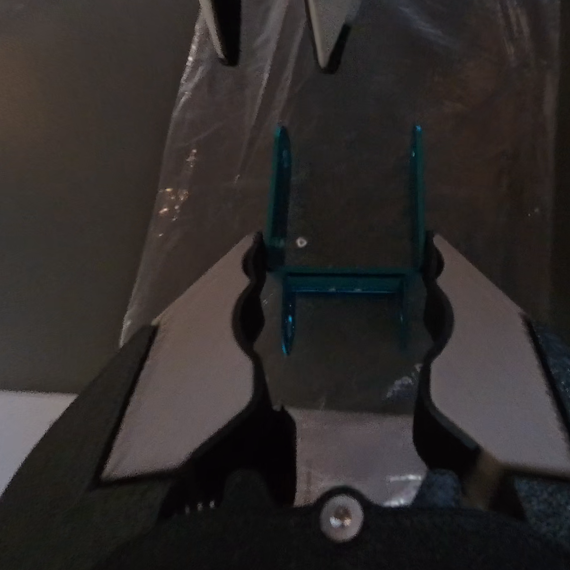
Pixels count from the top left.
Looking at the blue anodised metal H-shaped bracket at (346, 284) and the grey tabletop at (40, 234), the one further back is the grey tabletop.
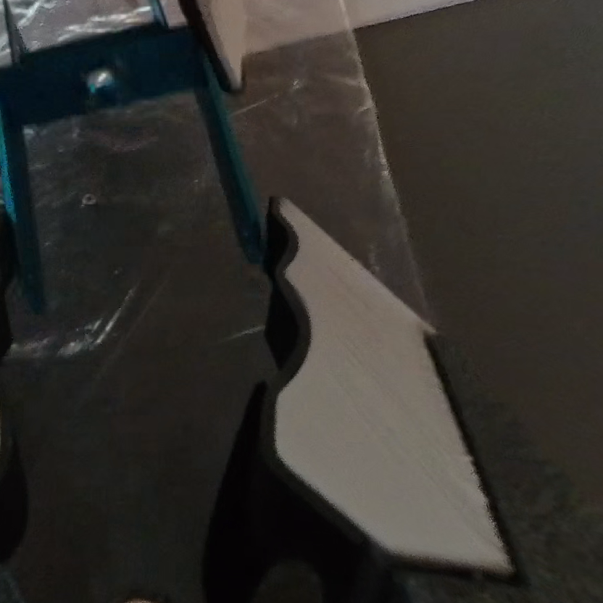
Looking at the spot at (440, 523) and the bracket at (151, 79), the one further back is the bracket at (151, 79).
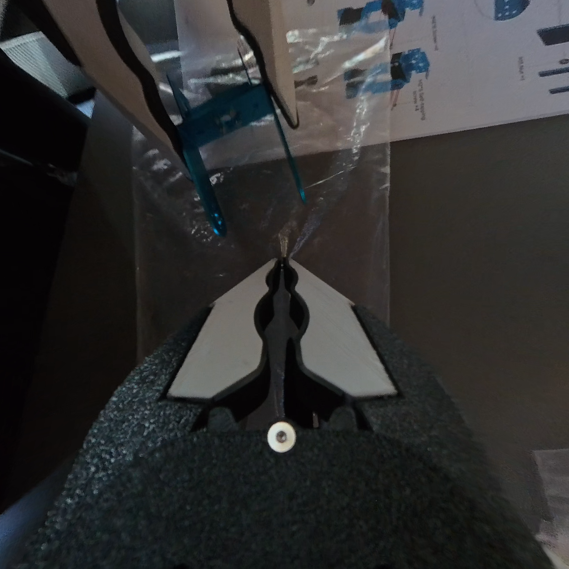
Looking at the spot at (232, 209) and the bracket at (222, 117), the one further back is the spot at (232, 209).
